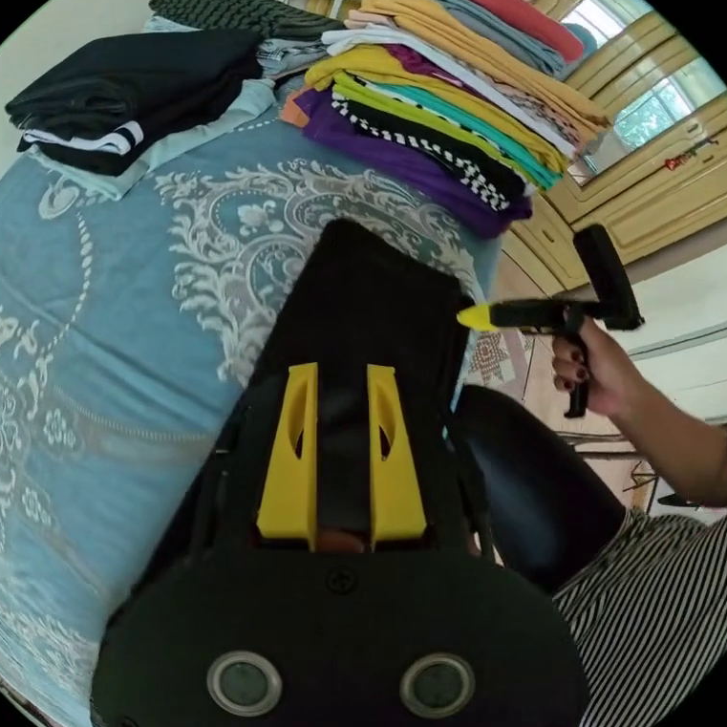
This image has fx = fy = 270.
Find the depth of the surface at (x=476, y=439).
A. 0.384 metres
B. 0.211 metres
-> A
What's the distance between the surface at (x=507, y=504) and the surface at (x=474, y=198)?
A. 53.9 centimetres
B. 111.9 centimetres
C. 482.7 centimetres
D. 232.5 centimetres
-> A
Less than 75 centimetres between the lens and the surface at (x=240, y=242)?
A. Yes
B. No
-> A
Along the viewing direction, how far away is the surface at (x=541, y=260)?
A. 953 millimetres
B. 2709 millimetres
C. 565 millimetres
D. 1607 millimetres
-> D
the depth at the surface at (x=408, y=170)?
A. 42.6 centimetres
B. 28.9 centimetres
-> A
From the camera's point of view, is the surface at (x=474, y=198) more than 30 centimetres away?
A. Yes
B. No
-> A
